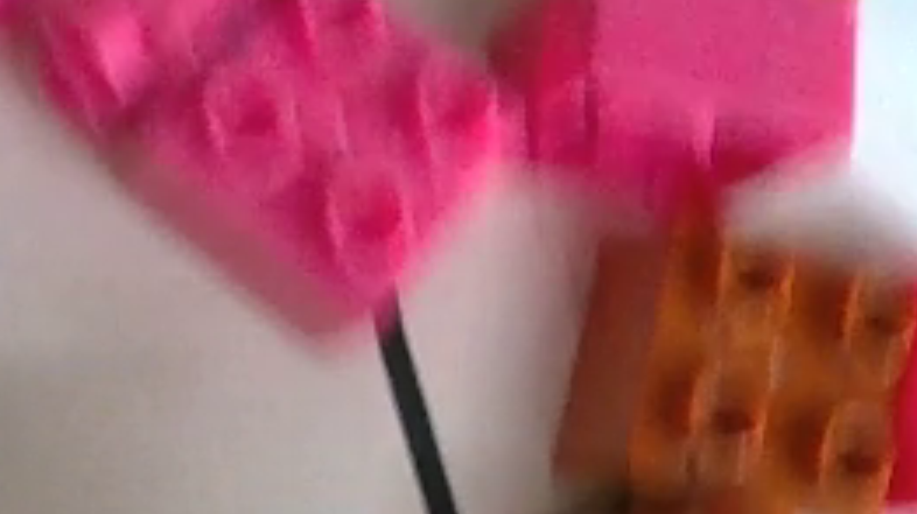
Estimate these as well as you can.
Is the magenta brick seen at (x=320, y=155) narrow enough to fit between gripper fingers opened all the way to 0.06 meters? True or false?
true
With the wrist camera held in place, toward which side should the magenta brick seen at (x=320, y=155) be moved to centre it horizontally in the image?
right
